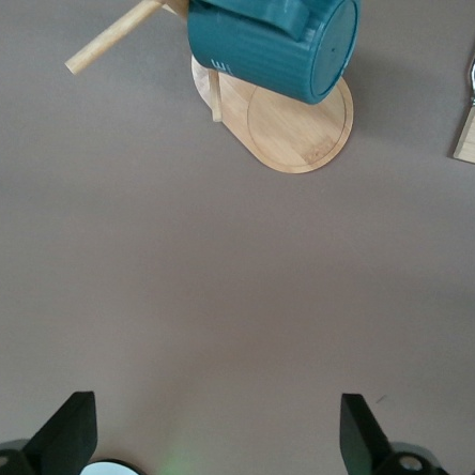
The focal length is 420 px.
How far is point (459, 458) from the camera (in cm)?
64.5
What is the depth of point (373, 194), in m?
0.54
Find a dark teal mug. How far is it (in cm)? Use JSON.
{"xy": [289, 47], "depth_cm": 25.9}
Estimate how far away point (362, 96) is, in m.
0.50
